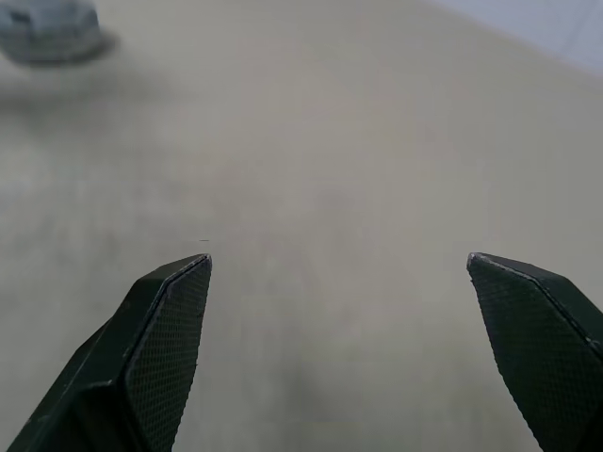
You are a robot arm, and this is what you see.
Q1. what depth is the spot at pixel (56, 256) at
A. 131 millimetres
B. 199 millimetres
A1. B.

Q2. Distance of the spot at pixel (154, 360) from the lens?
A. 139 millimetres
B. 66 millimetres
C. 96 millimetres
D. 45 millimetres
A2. B.

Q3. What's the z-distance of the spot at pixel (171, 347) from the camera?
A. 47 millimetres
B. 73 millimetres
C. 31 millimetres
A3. B.

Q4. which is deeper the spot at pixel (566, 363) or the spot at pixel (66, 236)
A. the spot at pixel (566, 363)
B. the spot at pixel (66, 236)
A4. B.

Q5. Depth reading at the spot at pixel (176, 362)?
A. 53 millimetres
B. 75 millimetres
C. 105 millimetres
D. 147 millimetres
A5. B.

